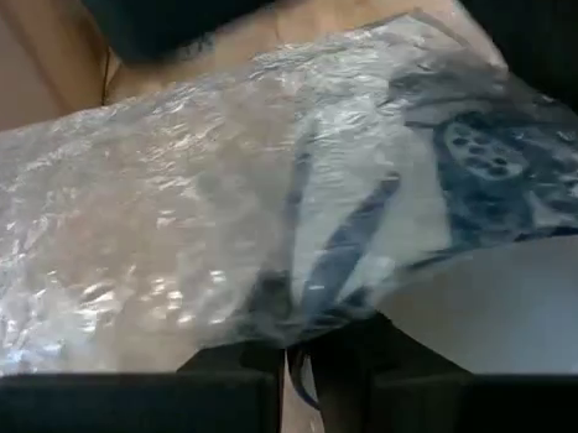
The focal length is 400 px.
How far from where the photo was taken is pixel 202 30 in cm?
6.5

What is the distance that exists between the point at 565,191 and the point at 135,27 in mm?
88

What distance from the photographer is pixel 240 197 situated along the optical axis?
96 millimetres

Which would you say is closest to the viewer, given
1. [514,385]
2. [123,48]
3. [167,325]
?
[514,385]

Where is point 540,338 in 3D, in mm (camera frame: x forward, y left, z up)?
(124, -74, -36)

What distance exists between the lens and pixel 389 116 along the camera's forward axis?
0.10 metres

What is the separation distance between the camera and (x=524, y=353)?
4.86 inches

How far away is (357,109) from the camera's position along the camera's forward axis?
0.330 ft

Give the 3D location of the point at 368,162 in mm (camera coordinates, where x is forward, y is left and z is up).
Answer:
(91, -17, 12)

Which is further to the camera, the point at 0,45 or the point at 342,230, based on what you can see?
the point at 0,45

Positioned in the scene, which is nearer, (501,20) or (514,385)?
(514,385)

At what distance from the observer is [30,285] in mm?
98

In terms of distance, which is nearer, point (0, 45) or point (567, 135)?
point (567, 135)

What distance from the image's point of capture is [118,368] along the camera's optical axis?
0.09 metres

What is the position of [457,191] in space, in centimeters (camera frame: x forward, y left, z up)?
(8.5, -3.4, 0.5)

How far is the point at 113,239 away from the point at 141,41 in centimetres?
5.4

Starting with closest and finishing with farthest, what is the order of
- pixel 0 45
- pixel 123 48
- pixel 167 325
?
pixel 123 48 → pixel 167 325 → pixel 0 45

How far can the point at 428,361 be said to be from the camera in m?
0.06

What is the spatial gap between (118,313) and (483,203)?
84mm

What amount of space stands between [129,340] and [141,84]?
0.25 meters

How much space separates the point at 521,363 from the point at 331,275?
0.08m

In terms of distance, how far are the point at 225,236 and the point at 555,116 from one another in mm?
82

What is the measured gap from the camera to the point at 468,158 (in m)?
0.09
